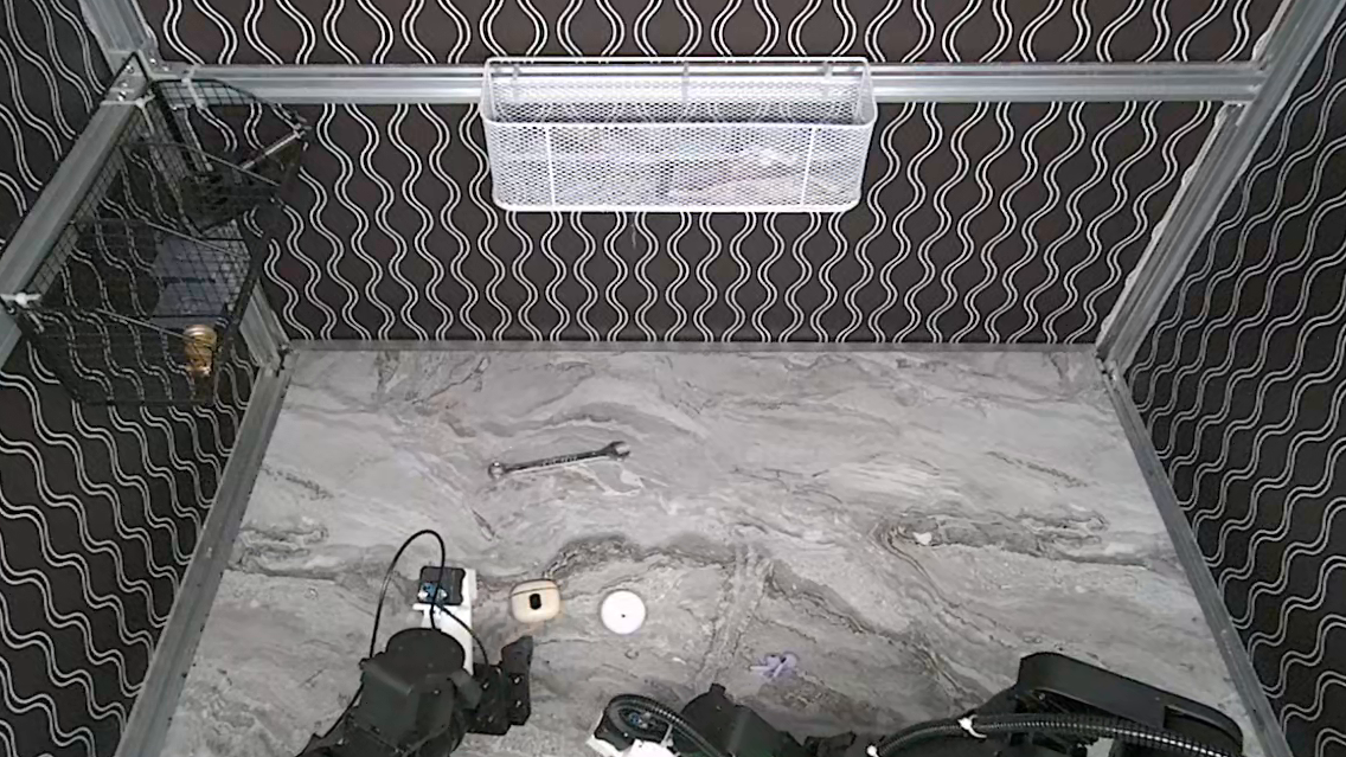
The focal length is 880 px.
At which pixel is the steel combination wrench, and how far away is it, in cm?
(610, 446), 111.8 cm
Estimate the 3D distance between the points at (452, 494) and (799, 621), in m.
0.439
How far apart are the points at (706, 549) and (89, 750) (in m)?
0.668
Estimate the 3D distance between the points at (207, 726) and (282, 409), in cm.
42.7
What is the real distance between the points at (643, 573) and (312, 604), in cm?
37.2
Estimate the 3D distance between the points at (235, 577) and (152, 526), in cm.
10.3
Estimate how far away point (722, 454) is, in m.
1.118
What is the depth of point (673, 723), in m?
0.640
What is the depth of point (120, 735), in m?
0.940
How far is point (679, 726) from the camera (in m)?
0.643
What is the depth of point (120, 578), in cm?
92.3
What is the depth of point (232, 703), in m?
0.911
